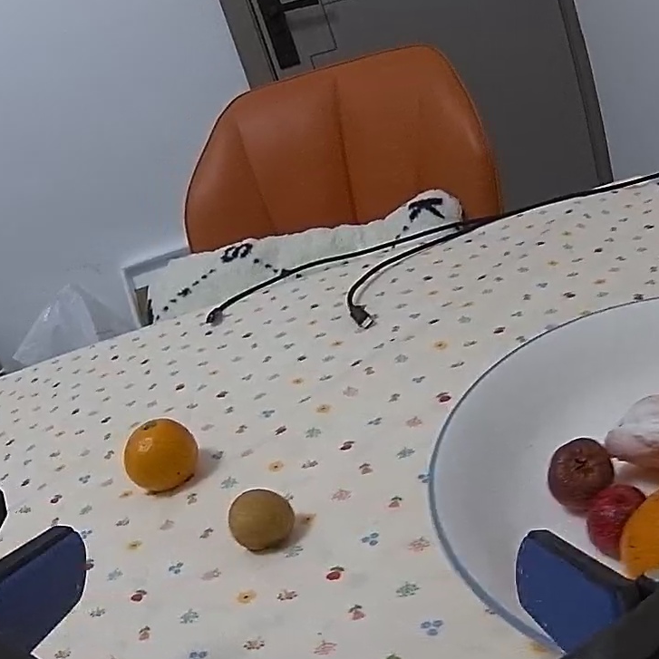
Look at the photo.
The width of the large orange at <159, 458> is 0.04 m.
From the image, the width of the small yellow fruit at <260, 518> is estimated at 0.03 m.
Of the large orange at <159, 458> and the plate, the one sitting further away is the large orange.
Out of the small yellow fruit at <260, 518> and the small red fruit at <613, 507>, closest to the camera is the small red fruit.
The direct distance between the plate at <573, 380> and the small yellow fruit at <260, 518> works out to 0.15 m.
